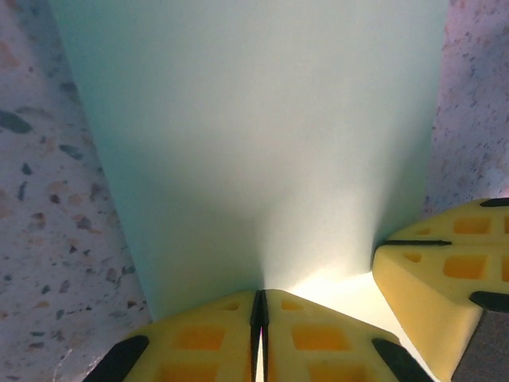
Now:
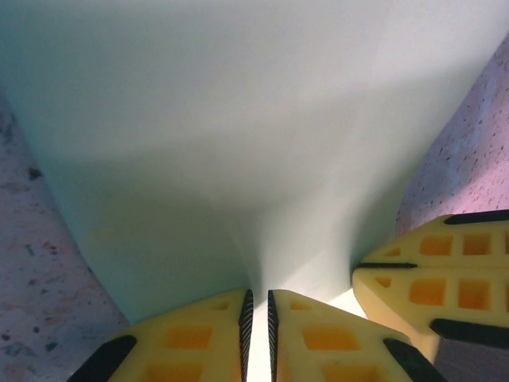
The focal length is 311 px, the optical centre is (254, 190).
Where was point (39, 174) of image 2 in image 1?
[133, 304]
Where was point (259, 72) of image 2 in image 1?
[296, 214]
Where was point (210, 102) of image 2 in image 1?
[256, 240]
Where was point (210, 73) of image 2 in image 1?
[258, 222]
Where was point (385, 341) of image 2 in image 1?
on the gripper
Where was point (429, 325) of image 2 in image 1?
moved
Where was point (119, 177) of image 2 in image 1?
[186, 298]
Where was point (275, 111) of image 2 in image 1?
[307, 237]
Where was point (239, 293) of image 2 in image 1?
on the gripper
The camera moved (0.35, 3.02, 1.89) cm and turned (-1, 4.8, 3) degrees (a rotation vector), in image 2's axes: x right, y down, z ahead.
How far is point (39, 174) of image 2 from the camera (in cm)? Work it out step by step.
In image 1: (133, 304)
Lens distortion: small
Corrected for the turn = (133, 304) rotated by (1, -4.8, -3) degrees = (109, 309)
Disparity in y = 309 − 174 = 135 px
Pixels from centre = 309 − 190 = 119 px
Depth = (focal length × move down − pixels from centre × move ahead) ÷ disparity = (311 × 3.02 − 119 × 1.89) ÷ 135 = (939.22 − 224.91) ÷ 135 = 714.31 ÷ 135 = 5.3 cm
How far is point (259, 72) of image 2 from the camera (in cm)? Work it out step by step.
In image 1: (296, 214)
Lens distortion: small
Corrected for the turn = (296, 214) rotated by (1, -4.8, -3) degrees = (271, 207)
Disparity in y = 207 − 72 = 135 px
Pixels from centre = 207 − 190 = 17 px
Depth = (focal length × move down − pixels from centre × move ahead) ÷ disparity = (311 × 3.02 − 17 × 1.89) ÷ 135 = (939.22 − 32.13) ÷ 135 = 907.09 ÷ 135 = 6.7 cm
